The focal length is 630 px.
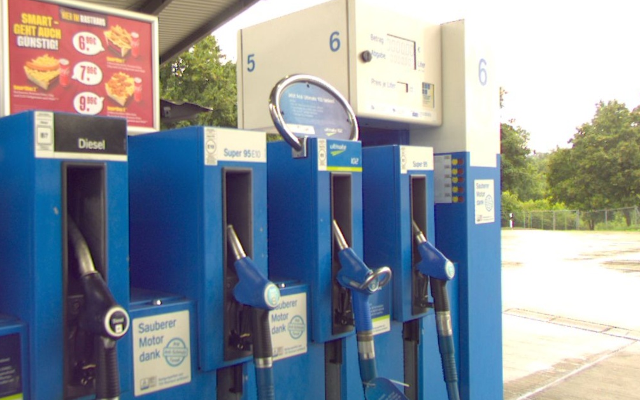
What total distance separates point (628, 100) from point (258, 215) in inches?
2331

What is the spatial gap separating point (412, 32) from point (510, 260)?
16781 millimetres

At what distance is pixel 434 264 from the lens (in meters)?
16.3

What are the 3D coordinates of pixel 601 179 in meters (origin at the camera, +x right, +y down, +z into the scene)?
(21.83, -1.52, 54.91)

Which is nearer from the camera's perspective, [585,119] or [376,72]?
[376,72]

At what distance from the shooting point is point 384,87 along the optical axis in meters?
2.15

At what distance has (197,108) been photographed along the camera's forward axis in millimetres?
1530

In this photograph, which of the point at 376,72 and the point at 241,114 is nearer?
the point at 241,114

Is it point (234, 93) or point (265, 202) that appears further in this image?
point (265, 202)

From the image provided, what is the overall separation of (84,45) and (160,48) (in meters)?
0.23

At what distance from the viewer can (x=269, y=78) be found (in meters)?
2.05

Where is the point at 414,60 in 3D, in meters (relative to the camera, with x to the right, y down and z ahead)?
(0.29, -0.43, 2.13)

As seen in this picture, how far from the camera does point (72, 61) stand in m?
1.33

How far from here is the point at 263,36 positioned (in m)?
2.24

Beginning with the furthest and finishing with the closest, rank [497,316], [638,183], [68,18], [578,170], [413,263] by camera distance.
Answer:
[578,170] → [638,183] → [413,263] → [497,316] → [68,18]

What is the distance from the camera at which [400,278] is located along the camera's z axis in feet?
41.9

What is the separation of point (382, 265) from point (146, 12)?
14.5 metres

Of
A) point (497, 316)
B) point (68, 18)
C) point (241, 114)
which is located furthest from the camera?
point (497, 316)

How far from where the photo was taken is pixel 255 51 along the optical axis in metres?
2.22

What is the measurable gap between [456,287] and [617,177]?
1838 inches

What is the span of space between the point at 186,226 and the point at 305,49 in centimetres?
66

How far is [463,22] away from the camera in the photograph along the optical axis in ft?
7.41

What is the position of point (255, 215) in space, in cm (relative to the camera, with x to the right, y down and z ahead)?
(-20, 5, 198)
